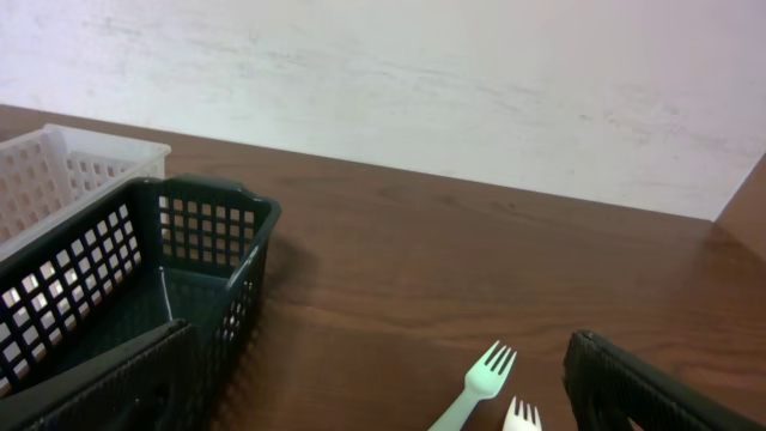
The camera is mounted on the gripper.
The white basket seen at (65,163) lands on which side, right or left, if the image is flipped top-to-bottom? Left
If this photo were printed and then turned round through a full circle, which side would the black container seen at (132,289) be on, right or left? Left
Does moving the black container seen at (132,289) to the image centre require increasing its x-coordinate? Yes
